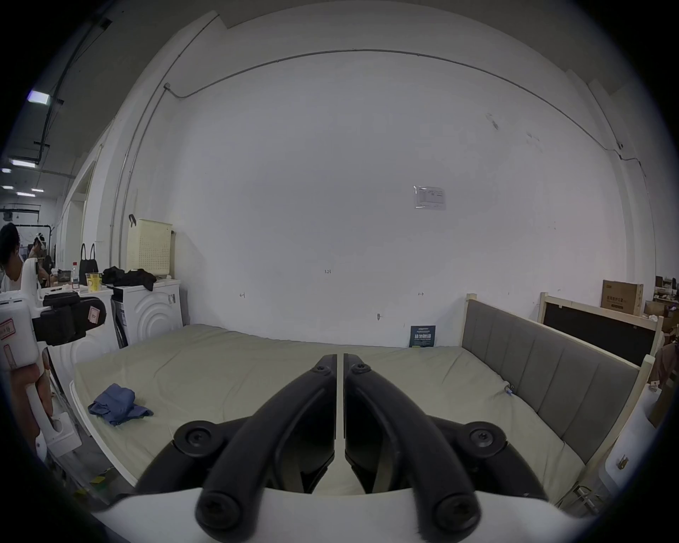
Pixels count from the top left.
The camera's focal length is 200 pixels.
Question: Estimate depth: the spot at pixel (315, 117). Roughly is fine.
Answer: 126 cm

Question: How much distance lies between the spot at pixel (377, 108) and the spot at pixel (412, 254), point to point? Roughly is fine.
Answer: 116 cm

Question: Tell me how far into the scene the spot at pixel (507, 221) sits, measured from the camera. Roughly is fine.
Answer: 113 cm

